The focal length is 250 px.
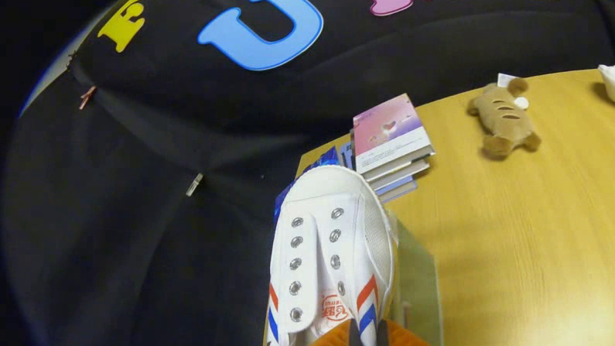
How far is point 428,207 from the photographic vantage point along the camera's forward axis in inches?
17.56

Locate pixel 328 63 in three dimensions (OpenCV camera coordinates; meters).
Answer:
(0.038, -0.366, 0.674)

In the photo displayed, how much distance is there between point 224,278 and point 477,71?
46.29 inches

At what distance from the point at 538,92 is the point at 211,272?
4.071ft

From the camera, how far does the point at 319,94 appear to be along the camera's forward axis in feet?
2.518

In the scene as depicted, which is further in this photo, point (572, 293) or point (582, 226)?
point (582, 226)

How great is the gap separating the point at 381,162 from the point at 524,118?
1.039ft

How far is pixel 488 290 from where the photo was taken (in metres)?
0.261

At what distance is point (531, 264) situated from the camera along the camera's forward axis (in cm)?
23.7

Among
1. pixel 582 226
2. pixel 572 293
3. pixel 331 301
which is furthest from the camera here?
pixel 582 226

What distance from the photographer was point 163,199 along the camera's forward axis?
874mm

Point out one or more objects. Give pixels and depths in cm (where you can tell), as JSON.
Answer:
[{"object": "wooden table", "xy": [565, 241], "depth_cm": 21.4}, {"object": "pale translucent panel", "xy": [417, 285]}, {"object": "white canvas shoe", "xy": [326, 241]}, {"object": "brown plush toy", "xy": [504, 121], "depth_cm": 37.6}]

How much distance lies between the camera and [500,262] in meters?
0.276

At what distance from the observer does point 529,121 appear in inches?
13.97

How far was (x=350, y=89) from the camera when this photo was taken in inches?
28.80

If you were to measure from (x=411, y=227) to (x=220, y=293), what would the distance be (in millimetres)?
762

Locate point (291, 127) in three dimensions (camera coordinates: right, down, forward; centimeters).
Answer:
(-6.2, -18.4, 88.6)

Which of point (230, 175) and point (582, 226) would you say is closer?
point (582, 226)
